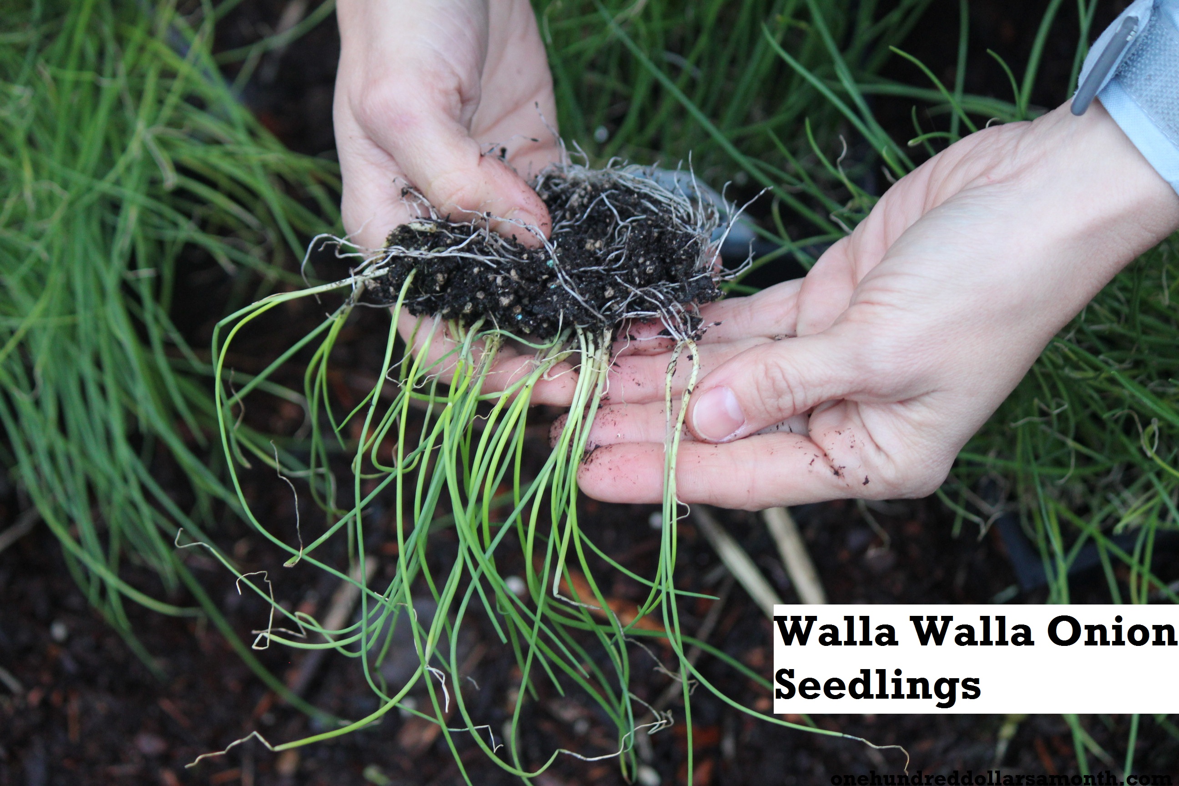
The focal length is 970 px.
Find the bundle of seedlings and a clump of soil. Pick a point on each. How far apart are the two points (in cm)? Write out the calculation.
Bundle of seedlings: pixel (482, 456), depth ~ 27.8 cm
Clump of soil: pixel (571, 269), depth ~ 29.3 cm
Gap in the image plane ~ 6.1 cm
Depth gap = 29.3 - 27.8 = 1.5 cm
Distance = sqrt(gap in the image plane**2 + depth gap**2) = sqrt(6.1**2 + 1.5**2) = 6.3 cm
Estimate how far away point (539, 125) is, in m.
0.36
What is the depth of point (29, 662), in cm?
40.3
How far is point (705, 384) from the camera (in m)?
0.28
